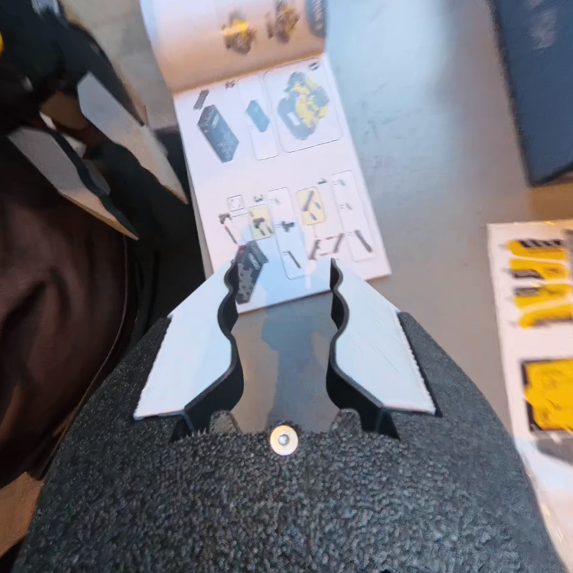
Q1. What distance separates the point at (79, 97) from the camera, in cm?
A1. About 17 cm from the camera.

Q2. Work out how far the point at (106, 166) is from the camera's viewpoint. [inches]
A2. 12 in from the camera.

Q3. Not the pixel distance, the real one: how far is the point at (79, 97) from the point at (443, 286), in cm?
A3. Approximately 30 cm.

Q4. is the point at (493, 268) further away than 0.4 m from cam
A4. no

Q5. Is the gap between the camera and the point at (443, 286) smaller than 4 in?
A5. no

